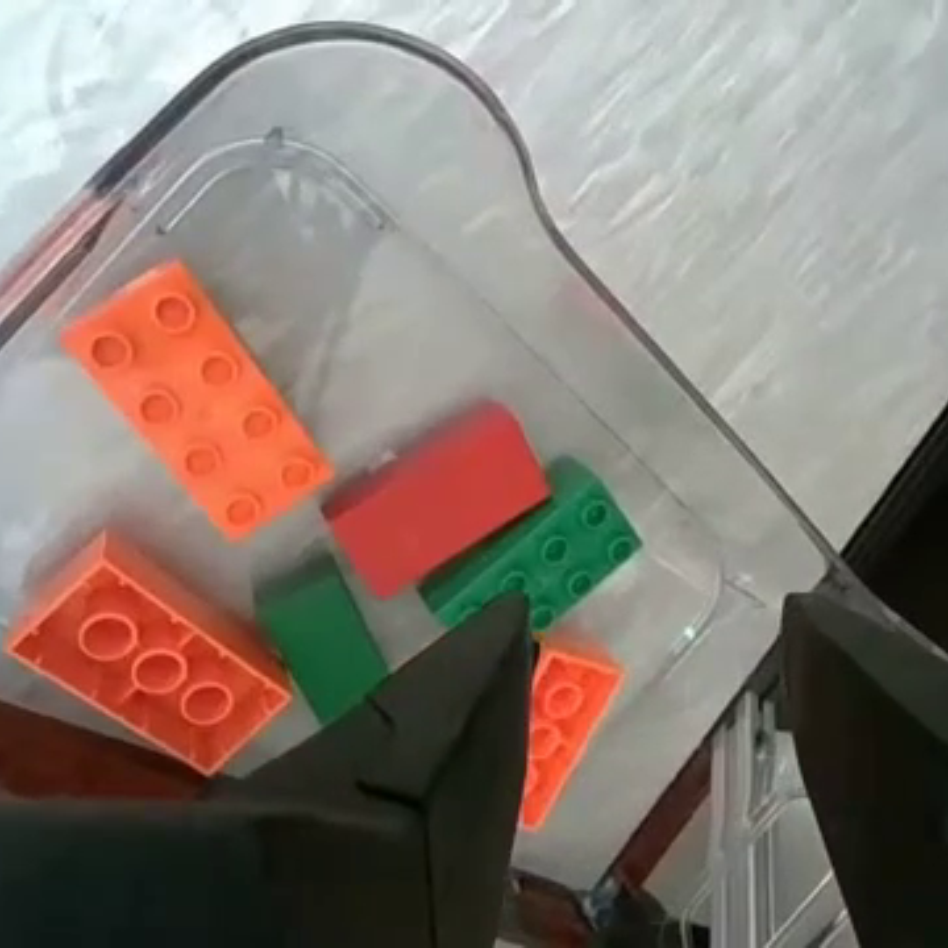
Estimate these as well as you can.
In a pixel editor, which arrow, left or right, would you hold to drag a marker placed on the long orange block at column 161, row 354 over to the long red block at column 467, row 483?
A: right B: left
A
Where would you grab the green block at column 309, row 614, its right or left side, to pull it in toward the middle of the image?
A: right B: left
A
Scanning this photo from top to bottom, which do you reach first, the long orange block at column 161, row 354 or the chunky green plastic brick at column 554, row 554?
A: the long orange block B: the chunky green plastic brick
A
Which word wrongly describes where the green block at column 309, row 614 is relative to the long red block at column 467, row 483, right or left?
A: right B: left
A
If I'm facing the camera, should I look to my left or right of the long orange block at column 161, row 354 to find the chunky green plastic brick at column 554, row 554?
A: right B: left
B
